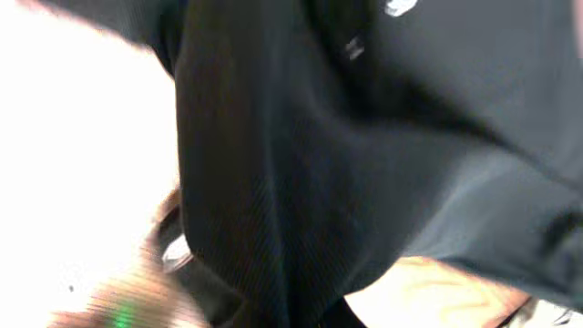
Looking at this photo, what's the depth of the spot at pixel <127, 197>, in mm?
195 mm
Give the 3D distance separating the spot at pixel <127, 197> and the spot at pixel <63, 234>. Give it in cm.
4.5 cm
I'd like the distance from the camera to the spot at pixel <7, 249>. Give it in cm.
17.9 cm
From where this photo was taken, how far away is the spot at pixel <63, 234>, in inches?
7.4 in
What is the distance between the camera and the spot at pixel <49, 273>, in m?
0.193 m
